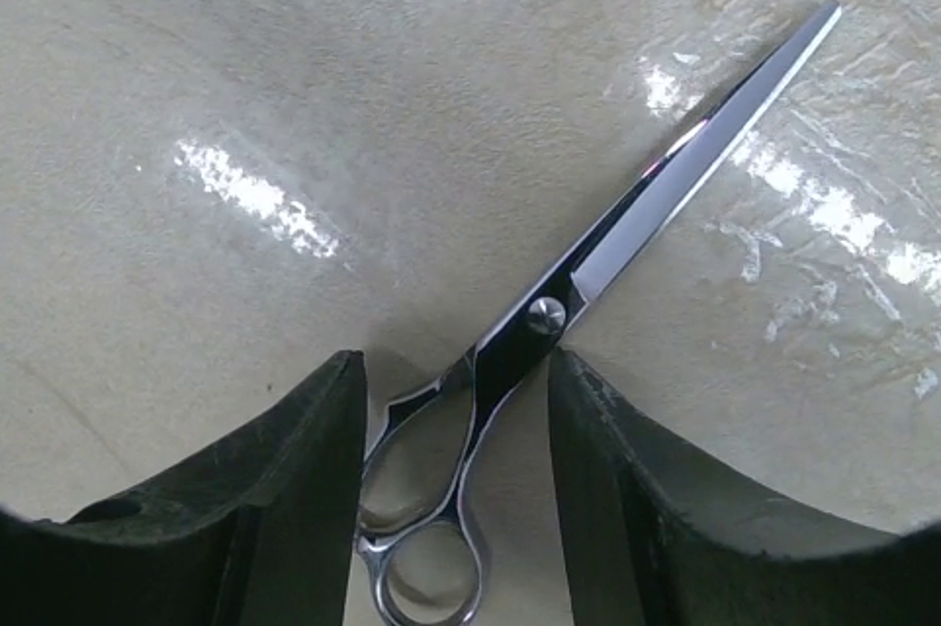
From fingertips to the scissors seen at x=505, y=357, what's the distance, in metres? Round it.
0.01
